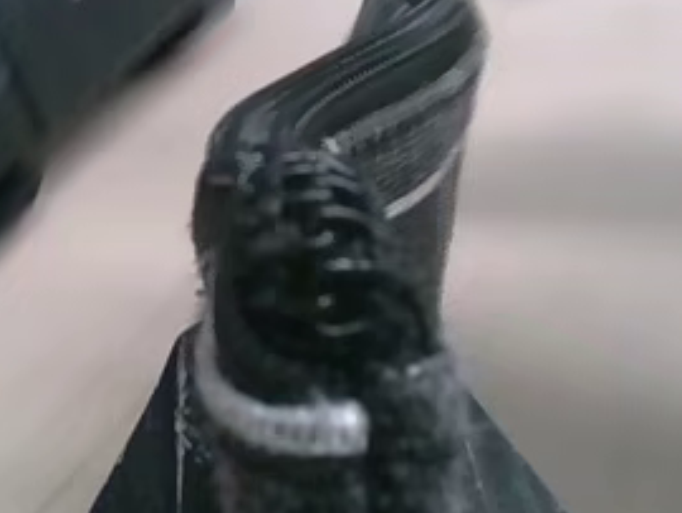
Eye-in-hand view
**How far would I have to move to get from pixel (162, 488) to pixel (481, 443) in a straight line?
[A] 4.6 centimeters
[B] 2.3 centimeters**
B

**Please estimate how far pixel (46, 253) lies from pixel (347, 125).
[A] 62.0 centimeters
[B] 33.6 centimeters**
B

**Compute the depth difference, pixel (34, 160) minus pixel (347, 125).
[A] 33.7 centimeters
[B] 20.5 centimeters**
A

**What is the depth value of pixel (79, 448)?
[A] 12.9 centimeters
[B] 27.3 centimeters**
B

